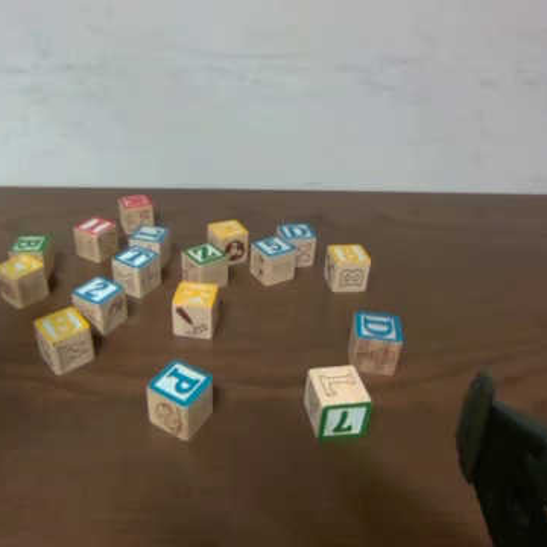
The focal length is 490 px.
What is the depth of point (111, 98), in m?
0.57
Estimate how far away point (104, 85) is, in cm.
56.6
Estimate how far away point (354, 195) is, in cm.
61.2
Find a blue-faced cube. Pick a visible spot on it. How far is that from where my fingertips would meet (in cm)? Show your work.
Where the fingertips would meet: at (206, 451), depth ≈ 9.5 cm
Blue-faced cube: at (180, 388), depth ≈ 29.3 cm
Forward = object depth - fingertip depth = 29.3 - 9.5 = 19.8 cm
Right of the fingertips ≈ -1.6 cm
Down from the fingertips ≈ 3.5 cm
Distance = √(forward² + right² + down²) = √(19.8² + (-1.6)² + 3.5²) = 20.2 cm
